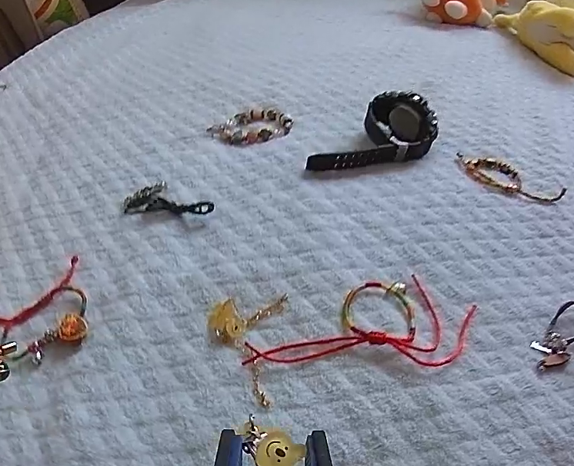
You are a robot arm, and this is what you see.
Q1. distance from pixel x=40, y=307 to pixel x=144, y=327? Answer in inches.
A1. About 3.4 in

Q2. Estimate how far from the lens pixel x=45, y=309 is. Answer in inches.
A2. About 11.8 in

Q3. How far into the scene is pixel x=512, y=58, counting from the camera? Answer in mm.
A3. About 627 mm

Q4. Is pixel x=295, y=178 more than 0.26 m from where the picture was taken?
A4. Yes

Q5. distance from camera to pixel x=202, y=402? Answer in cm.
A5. About 24.4 cm

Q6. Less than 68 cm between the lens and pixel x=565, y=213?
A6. Yes

